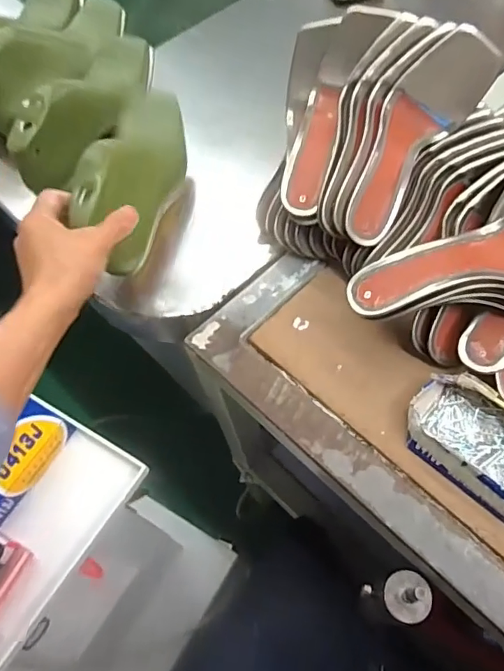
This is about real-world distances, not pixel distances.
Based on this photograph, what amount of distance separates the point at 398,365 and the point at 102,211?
11.84 inches

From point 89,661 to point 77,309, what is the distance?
638 millimetres

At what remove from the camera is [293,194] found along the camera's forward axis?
48.9cm

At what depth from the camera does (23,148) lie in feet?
1.725

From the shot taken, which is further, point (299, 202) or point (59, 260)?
point (299, 202)

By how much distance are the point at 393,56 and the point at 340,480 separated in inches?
15.86

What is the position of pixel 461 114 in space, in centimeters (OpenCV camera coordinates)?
(21.1, -22.2, 48.6)

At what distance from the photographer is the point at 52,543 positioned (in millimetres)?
494

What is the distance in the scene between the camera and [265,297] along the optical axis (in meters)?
0.503

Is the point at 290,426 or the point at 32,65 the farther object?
the point at 32,65

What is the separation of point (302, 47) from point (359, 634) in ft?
2.106

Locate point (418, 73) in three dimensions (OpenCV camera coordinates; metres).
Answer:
(0.162, -0.253, 0.471)

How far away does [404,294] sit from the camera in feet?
1.303

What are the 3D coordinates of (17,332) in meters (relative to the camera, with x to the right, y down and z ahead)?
(-0.170, -0.002, 0.382)

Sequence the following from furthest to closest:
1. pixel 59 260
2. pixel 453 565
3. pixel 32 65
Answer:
pixel 32 65 > pixel 59 260 > pixel 453 565

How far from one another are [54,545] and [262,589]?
0.239 m

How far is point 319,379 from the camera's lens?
45.1 centimetres

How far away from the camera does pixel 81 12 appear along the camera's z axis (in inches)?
26.95

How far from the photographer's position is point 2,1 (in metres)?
0.923

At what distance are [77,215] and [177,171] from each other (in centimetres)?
14.4

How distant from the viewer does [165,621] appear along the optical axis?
2.985 ft

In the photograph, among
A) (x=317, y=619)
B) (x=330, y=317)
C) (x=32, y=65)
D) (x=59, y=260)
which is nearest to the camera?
(x=59, y=260)

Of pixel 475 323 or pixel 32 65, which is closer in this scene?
pixel 475 323
